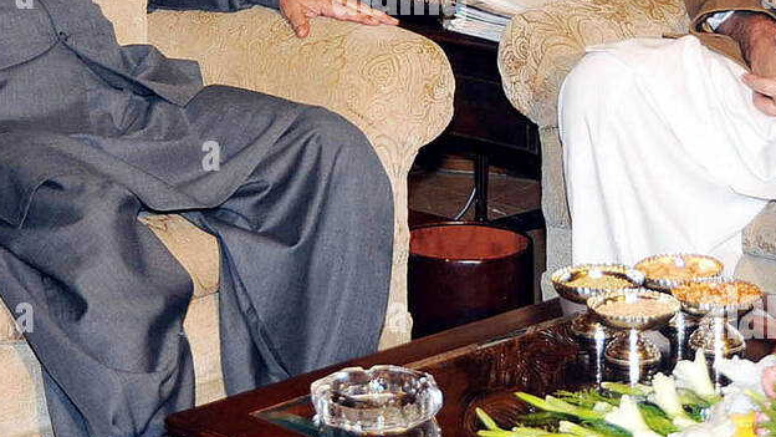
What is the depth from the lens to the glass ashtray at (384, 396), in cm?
179.0
